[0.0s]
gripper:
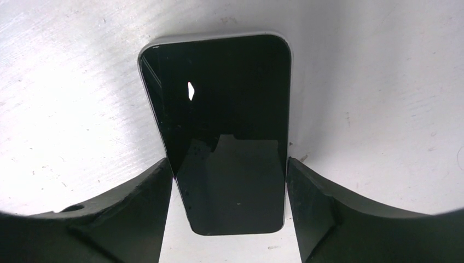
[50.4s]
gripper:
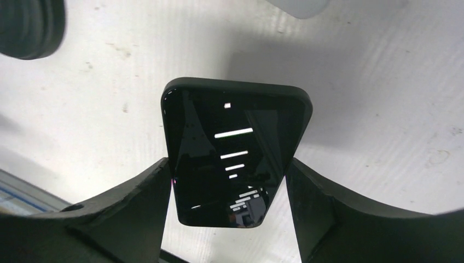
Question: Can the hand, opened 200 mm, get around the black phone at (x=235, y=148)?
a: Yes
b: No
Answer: a: Yes

